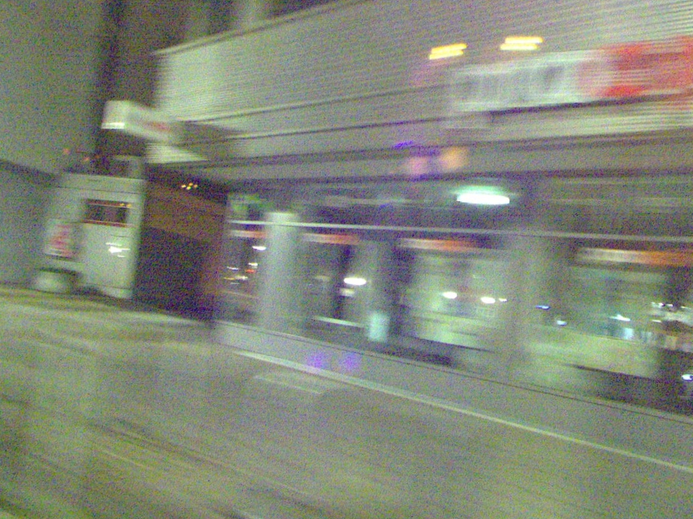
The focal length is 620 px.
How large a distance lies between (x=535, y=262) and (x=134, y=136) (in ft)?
21.0

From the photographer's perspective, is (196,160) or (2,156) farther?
(2,156)

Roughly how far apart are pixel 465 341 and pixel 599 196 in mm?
2632

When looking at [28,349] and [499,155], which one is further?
[28,349]

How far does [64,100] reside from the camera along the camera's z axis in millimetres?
18779

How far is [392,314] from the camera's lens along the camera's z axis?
14089mm

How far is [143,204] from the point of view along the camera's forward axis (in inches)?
702

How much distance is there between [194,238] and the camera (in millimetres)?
19990

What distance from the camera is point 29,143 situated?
58.2ft

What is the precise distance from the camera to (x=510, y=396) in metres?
7.54

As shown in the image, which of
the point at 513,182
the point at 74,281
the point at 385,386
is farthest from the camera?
the point at 74,281

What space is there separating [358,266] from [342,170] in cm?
164

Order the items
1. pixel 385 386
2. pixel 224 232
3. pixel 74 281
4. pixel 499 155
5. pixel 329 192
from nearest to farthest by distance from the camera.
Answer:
pixel 499 155
pixel 385 386
pixel 329 192
pixel 74 281
pixel 224 232

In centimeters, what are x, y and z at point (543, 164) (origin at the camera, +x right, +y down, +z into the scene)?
(231, -107, 731)

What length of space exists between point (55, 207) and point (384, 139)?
14.5 meters

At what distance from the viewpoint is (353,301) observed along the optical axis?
10.1 metres

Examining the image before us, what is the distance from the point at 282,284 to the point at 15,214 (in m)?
11.2

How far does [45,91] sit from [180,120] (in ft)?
32.6

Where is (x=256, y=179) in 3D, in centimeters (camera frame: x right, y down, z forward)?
(-159, -135, 1114)

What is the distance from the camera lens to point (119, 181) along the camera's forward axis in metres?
18.0

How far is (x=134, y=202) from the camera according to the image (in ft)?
58.4

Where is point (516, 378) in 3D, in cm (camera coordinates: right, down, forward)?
(208, 140, 754)

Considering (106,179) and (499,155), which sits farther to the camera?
(106,179)
